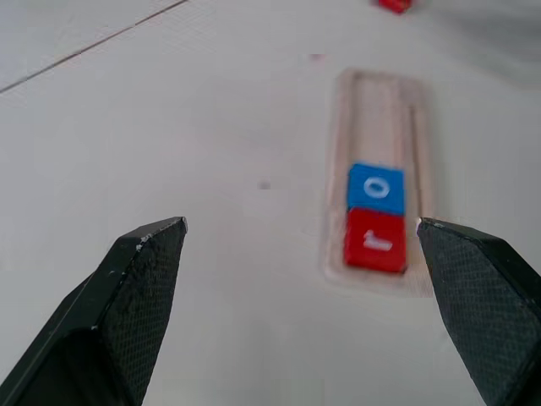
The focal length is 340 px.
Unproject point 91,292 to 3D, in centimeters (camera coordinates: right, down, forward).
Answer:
(-3.3, 1.6, 6.1)

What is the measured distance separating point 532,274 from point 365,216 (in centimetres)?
12.2

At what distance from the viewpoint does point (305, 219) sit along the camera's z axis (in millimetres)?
189

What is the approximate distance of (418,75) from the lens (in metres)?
0.256

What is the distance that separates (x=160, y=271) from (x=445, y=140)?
0.214 m

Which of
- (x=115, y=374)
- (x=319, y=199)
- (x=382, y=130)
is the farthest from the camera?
(x=382, y=130)

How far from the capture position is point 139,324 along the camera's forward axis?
0.225ft

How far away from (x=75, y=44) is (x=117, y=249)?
233 millimetres

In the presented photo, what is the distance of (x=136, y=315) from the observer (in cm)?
6.7

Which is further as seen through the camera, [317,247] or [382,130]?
[382,130]

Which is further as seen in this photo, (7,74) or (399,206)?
(7,74)

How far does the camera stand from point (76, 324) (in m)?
0.056

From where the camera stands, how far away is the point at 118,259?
68 mm

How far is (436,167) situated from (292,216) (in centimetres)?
10.3

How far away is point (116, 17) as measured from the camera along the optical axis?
255 millimetres

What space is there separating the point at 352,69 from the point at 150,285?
9.37 inches

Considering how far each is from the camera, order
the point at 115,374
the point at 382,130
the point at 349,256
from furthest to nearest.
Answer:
the point at 382,130 > the point at 349,256 > the point at 115,374

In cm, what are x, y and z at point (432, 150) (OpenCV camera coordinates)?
(10.7, -3.6, 21.9)

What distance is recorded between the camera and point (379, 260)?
0.576 ft

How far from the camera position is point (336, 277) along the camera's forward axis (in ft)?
0.564

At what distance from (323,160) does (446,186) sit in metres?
0.080

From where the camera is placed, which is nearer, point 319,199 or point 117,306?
point 117,306

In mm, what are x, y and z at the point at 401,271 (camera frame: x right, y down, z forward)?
(69, 36, 176)
